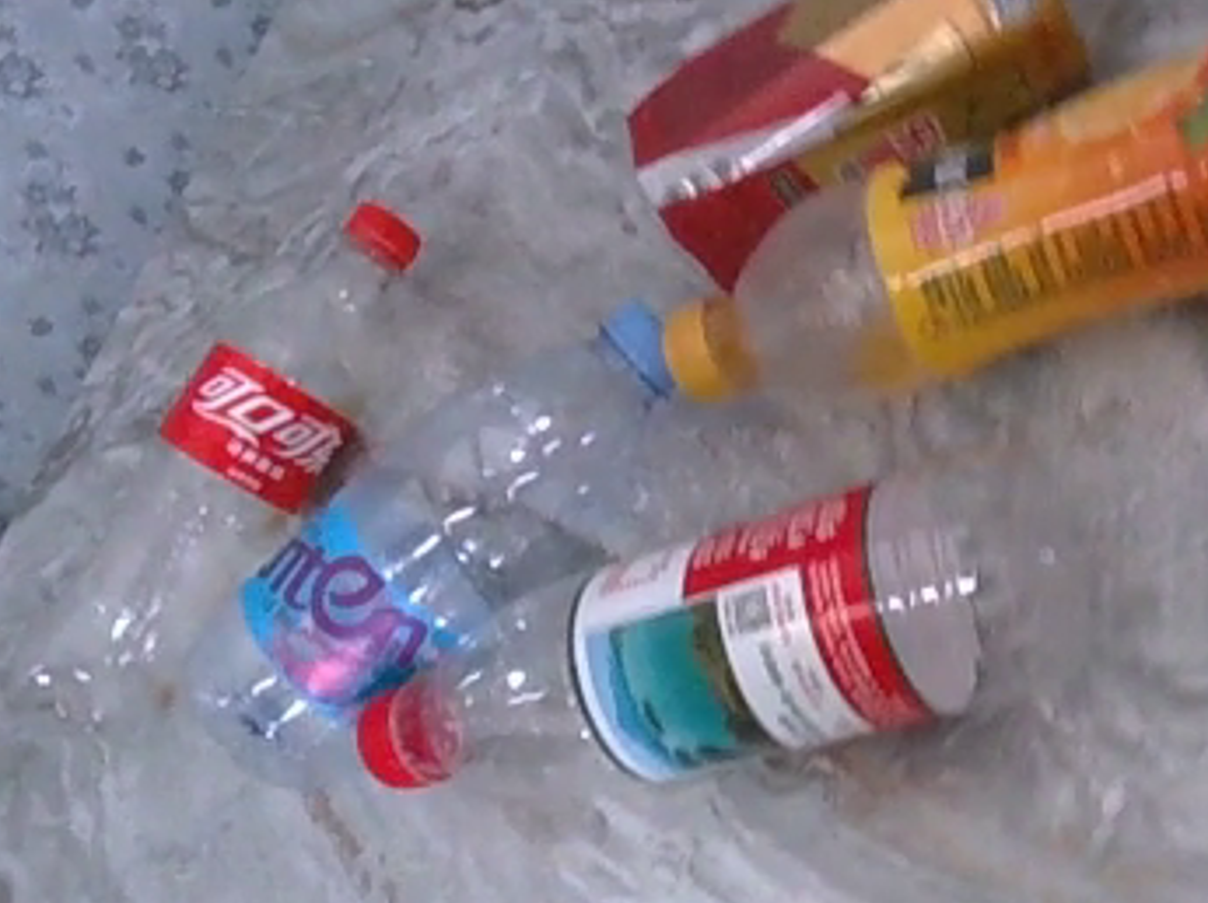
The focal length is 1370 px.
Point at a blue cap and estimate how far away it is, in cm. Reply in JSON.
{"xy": [632, 327], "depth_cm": 43.2}
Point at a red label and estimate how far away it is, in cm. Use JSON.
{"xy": [243, 421], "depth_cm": 52.6}
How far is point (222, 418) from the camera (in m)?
0.53
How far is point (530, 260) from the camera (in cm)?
55.7
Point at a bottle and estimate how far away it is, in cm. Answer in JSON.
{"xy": [898, 603], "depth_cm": 32.4}
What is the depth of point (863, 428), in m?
0.43
